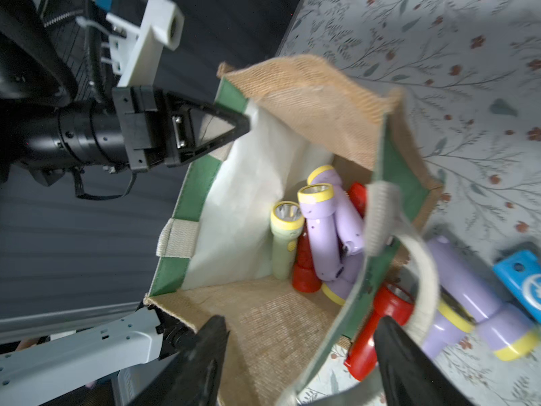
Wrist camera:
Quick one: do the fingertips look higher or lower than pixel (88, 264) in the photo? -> lower
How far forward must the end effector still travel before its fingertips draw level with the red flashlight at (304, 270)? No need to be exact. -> 19 cm
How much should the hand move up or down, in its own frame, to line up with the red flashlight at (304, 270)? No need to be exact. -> 15 cm down
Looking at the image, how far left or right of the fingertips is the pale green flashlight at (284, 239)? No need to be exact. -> 3 cm left
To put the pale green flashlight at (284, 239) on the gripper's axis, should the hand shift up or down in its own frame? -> down
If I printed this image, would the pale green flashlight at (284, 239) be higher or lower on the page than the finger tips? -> higher
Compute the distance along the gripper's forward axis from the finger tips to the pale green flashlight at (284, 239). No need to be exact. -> 20 cm
